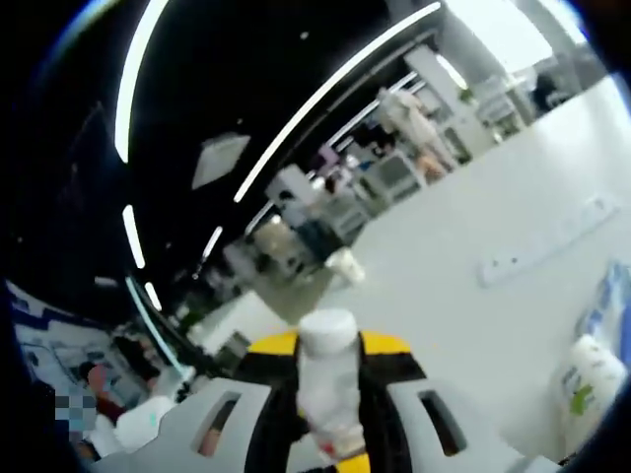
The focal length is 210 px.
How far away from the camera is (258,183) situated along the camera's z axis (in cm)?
527.2

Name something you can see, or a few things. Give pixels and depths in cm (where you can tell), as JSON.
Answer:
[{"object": "white bottle cap", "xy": [327, 330], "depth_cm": 10.3}, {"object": "white power strip", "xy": [547, 241]}]

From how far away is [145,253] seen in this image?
10.573 ft

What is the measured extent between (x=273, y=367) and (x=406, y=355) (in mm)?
59

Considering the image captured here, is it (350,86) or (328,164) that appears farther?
(350,86)

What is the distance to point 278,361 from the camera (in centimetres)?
7.7

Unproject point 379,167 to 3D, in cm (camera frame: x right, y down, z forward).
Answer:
(54.2, -74.1, 198.0)

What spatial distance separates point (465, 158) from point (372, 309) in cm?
279.2

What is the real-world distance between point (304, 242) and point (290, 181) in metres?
2.714

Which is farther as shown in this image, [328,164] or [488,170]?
[328,164]

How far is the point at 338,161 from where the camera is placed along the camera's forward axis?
3076 mm

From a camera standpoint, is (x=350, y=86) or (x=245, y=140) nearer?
(x=245, y=140)

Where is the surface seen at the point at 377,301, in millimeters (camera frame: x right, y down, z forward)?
(106, 124, 408)

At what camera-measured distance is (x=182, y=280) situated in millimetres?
4125

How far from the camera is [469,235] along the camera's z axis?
34.1 cm

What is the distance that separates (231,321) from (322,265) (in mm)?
2136

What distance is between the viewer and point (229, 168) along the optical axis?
10.204ft

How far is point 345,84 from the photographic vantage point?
3.725 meters
